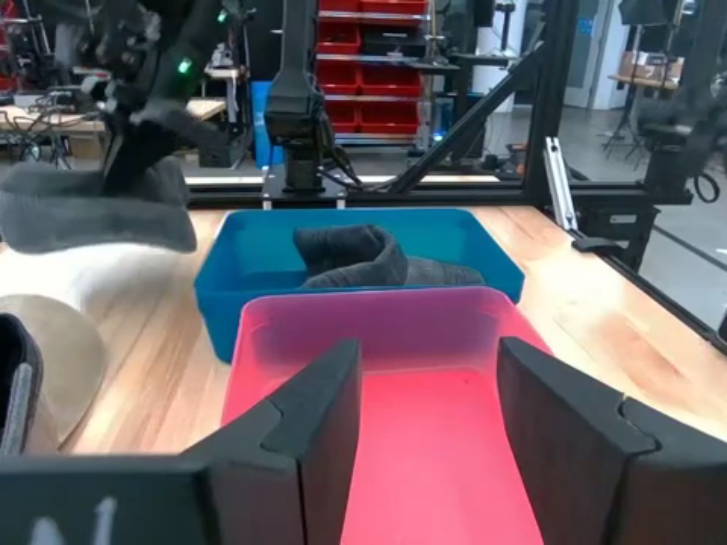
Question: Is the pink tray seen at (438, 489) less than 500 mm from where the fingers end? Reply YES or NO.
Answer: YES

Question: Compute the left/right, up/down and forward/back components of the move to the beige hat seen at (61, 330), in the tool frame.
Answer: left 254 mm, down 105 mm, forward 230 mm

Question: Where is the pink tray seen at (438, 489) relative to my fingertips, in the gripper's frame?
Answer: right 19 mm, down 157 mm, forward 128 mm

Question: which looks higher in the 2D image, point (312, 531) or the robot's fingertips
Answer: the robot's fingertips

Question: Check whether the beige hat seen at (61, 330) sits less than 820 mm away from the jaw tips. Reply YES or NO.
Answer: YES

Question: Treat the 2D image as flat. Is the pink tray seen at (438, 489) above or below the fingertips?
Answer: below

